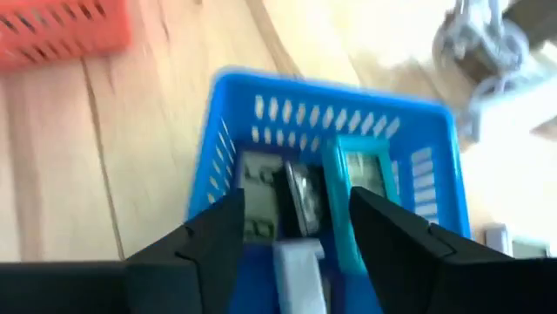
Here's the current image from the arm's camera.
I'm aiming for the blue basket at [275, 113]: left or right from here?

My answer: left.

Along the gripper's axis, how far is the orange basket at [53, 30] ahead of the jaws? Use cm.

7.3 cm.

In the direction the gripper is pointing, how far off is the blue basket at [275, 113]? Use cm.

4.6 cm or so.

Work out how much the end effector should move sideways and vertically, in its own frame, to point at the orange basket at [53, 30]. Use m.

It's 0.134 m left and 0.065 m up.

